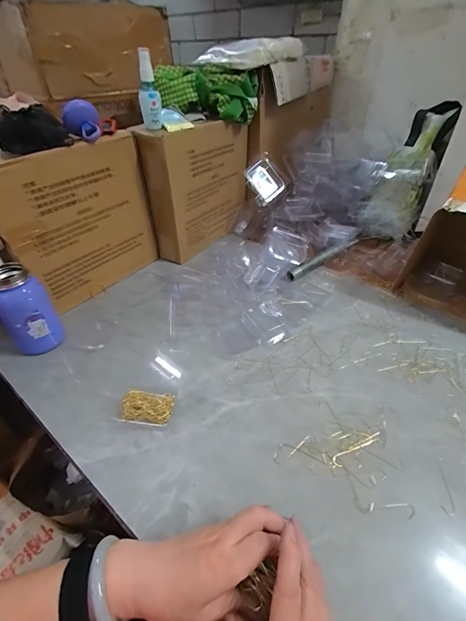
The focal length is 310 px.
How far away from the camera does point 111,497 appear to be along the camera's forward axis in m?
0.35

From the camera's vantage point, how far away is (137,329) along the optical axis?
56.0 cm

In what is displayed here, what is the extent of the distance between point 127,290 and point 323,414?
46.8 centimetres

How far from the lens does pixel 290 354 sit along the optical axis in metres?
0.51

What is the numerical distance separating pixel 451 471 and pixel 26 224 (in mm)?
700

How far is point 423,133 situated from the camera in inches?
29.01

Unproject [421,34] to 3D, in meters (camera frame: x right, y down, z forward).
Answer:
(0.459, -0.671, 0.747)

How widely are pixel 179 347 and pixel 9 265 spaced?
0.957 feet

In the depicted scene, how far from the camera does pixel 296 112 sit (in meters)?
0.81

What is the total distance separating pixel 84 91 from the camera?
685 mm

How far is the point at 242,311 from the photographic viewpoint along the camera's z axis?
0.58m

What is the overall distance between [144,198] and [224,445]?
52.8cm

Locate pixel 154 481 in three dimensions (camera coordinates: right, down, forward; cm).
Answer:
(-9.2, 20.1, 36.0)

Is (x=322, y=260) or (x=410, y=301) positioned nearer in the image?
(x=410, y=301)

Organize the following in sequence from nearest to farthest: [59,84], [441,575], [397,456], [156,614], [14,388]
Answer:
[156,614] < [441,575] < [397,456] < [14,388] < [59,84]

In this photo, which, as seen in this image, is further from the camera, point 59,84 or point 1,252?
point 59,84

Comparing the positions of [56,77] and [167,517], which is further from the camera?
[56,77]

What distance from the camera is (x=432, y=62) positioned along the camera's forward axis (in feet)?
2.47

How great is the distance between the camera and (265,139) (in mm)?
755

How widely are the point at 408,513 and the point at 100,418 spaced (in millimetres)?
390

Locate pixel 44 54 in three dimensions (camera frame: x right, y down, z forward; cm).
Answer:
(-38.4, -52.3, 62.6)

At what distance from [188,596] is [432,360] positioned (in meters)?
0.46

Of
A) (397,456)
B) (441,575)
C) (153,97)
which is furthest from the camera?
(153,97)
